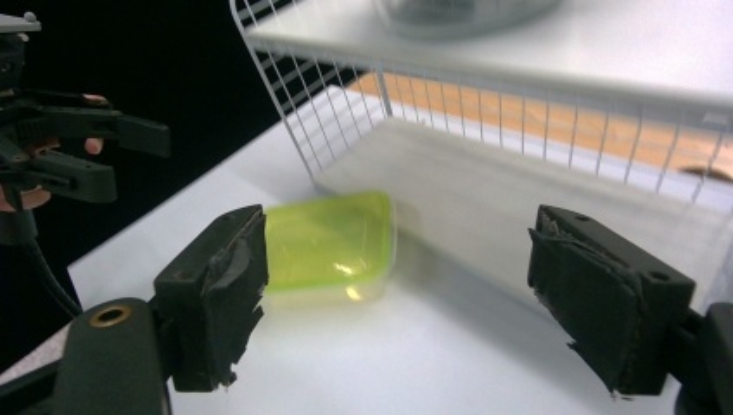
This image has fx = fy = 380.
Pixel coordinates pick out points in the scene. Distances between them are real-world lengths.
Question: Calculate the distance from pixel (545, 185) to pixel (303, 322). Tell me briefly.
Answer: Close to 269 millimetres.

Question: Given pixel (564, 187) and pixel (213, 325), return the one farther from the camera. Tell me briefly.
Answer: I think pixel (564, 187).

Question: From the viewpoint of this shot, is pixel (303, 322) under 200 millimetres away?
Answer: No.

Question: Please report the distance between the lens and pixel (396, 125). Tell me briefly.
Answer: About 519 millimetres from the camera.

